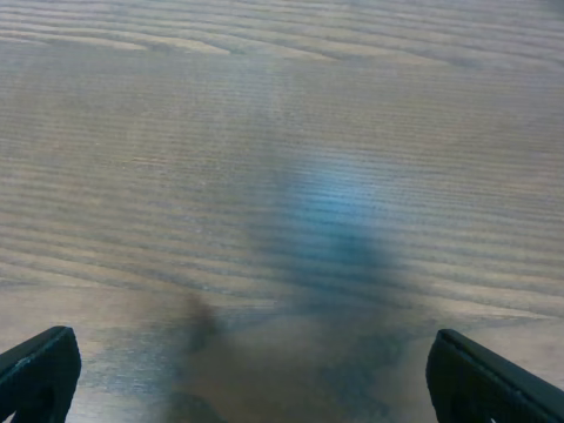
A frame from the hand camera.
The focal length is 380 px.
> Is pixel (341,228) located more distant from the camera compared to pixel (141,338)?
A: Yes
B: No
A
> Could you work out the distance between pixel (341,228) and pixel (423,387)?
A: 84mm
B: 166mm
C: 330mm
A
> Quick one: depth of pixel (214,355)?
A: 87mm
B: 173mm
B
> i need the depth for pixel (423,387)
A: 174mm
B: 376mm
A
